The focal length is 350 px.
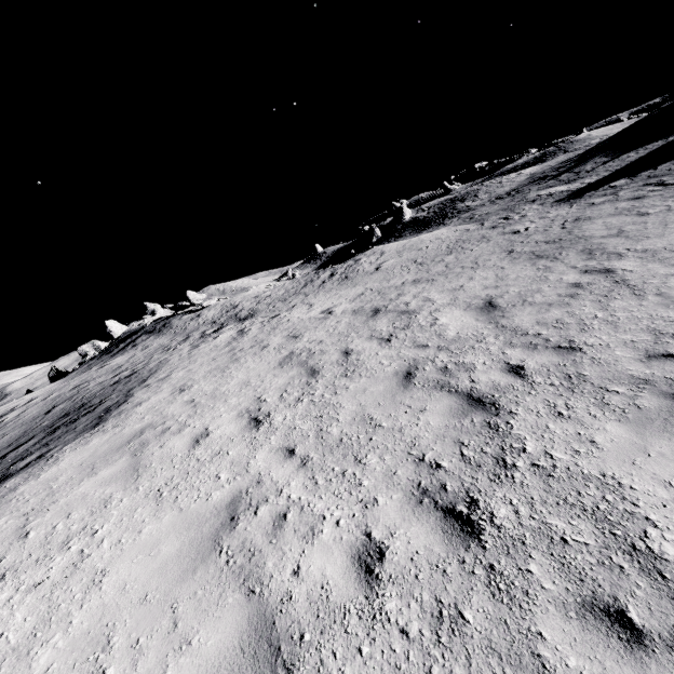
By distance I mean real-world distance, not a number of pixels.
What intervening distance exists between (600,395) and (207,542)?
555 cm

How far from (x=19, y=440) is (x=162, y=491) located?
1077 centimetres

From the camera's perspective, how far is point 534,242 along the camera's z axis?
1372cm

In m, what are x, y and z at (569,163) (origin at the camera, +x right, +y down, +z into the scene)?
(22.82, -17.00, 33.97)

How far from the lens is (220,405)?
7.84 meters

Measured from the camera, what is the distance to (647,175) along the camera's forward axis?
17268mm

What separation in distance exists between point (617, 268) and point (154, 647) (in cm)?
1111

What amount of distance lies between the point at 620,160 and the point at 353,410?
29.3 meters

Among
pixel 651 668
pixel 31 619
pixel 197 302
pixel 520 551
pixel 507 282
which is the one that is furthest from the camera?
pixel 197 302

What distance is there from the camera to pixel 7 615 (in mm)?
3908

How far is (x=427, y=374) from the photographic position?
22.3ft

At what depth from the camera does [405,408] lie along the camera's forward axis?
5887 millimetres

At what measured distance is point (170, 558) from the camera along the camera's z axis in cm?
412

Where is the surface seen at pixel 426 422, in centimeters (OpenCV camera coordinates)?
(139, 134, 538)

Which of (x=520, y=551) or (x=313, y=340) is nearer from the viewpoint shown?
(x=520, y=551)

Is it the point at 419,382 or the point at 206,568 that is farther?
the point at 419,382

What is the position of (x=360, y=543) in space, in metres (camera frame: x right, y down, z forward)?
(0.25, 2.27, 3.78)

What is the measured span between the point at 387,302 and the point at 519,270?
455 centimetres

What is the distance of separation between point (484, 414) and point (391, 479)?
176 centimetres

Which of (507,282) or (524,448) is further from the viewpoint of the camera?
(507,282)

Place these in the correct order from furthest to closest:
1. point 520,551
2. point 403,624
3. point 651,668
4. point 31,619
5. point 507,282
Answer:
1. point 507,282
2. point 31,619
3. point 520,551
4. point 403,624
5. point 651,668

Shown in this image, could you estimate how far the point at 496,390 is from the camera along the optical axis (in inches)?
222

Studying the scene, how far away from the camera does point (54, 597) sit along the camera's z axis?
402cm
